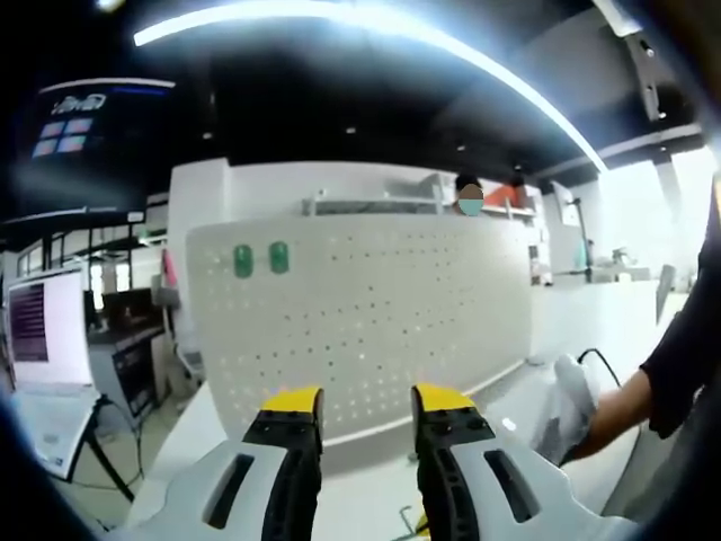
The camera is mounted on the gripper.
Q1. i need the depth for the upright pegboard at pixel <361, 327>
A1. 0.357 m

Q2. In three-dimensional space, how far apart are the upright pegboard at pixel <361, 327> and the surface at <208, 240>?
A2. 0.258 m

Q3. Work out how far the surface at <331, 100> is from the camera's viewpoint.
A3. 1.889 m

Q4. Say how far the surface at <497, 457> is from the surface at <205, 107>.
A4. 2.722 m

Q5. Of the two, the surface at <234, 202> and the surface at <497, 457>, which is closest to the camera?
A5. the surface at <497, 457>

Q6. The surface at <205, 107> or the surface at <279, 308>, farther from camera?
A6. the surface at <205, 107>

